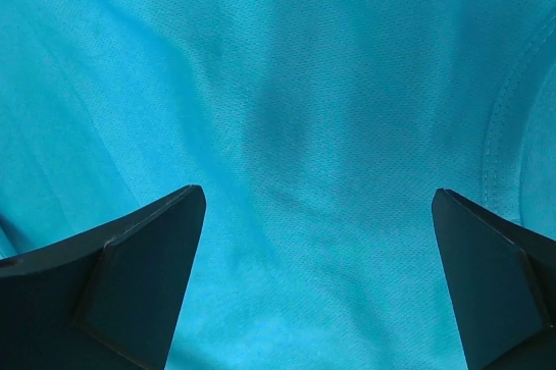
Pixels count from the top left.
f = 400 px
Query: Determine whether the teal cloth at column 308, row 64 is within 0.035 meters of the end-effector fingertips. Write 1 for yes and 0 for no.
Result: 0
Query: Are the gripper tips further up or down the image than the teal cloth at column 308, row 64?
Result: down
